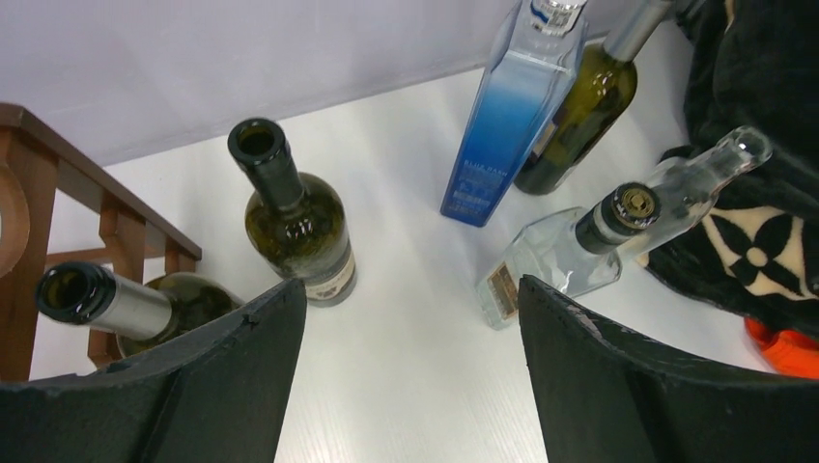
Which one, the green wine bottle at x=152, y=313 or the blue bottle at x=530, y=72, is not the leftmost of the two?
The blue bottle.
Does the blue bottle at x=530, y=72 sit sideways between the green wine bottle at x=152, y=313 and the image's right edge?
Yes.
